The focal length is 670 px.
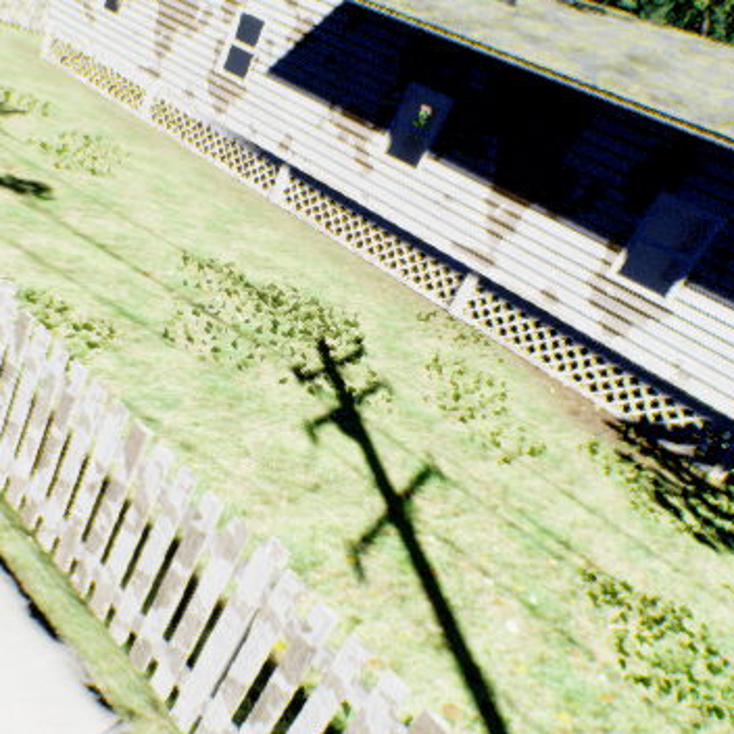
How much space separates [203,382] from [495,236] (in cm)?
771

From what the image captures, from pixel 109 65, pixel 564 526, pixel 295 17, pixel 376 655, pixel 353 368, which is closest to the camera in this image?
pixel 376 655

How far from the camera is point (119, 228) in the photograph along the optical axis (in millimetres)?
9416

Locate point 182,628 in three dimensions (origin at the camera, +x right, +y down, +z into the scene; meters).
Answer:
(-0.98, 1.36, 3.49)

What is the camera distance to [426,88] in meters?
13.0

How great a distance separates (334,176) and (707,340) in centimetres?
754

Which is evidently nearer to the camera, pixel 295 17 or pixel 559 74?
pixel 559 74

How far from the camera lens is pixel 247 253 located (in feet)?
36.5

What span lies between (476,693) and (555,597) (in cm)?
183

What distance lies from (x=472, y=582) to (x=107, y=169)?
9680mm

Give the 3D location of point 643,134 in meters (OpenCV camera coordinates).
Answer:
(4.41, -3.84, 11.48)

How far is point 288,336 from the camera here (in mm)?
8864

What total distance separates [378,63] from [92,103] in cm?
785

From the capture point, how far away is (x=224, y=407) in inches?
259

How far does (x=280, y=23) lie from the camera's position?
1432 centimetres

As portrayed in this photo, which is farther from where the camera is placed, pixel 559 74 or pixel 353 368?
pixel 559 74

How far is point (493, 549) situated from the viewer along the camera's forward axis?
6.76m

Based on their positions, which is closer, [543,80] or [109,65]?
[543,80]

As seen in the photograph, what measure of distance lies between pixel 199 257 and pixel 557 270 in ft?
21.0

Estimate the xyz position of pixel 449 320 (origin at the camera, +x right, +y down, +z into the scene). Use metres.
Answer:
(1.48, -0.94, 13.09)

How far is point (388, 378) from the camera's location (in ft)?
30.3

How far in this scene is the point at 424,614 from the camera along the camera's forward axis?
5.45 m

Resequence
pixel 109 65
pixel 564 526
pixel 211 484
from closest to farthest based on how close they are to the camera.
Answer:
1. pixel 211 484
2. pixel 564 526
3. pixel 109 65
